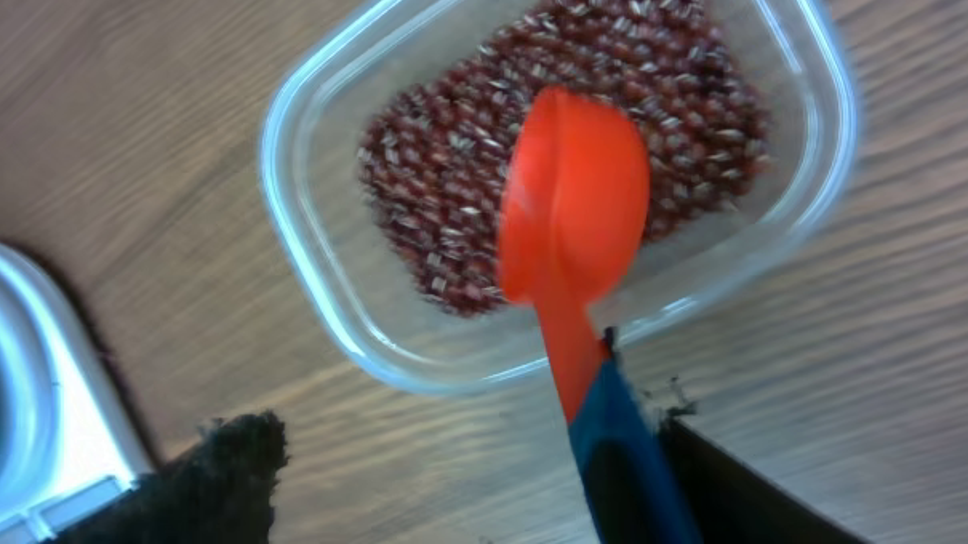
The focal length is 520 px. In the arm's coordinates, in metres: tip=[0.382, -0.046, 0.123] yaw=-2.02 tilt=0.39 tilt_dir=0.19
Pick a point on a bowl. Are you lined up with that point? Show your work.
Bowl: at (319, 95)
Where the gripper would land: (519, 350)
Error right in the image ≈ -0.066 m
Error up in the image ≈ 0.076 m
Image right, in the arm's axes = (cos(yaw), sin(yaw)) = (cos(-2.02), sin(-2.02)) = (-0.434, -0.901)
Image up, in the arm's axes = (-sin(yaw), cos(yaw)) = (0.901, -0.434)
Move = error right × image right + error up × image up = -0.066 × (-0.434, -0.901) + 0.076 × (0.901, -0.434) = (0.097, 0.026) m
Goal = tip + move = (0.382, -0.046) + (0.097, 0.026) = (0.479, -0.020) m
Length of the move = √(0.097² + 0.026²) = 0.100 m
Lined up (within 0.02 m)? 0.100 ≥ 0.02, so no
